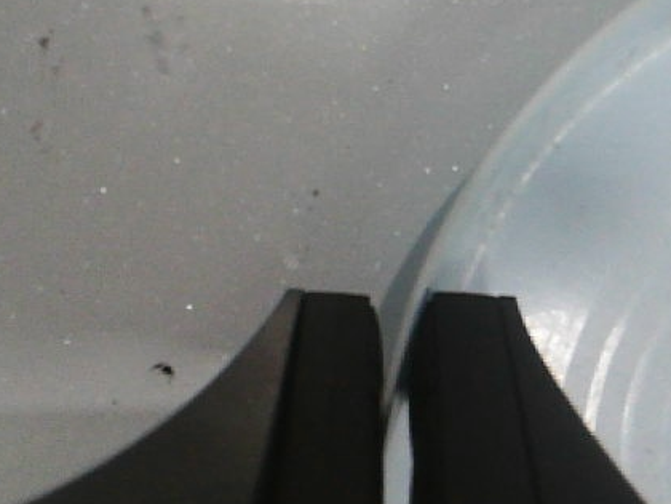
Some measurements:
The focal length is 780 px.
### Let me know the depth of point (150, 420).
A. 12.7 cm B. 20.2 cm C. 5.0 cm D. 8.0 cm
A

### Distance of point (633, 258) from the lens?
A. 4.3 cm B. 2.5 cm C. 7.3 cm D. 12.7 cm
D

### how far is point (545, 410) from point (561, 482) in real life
1.3 cm

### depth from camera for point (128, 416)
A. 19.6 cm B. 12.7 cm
B

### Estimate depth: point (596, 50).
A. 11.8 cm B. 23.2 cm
A

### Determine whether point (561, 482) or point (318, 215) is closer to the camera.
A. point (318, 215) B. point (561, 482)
B

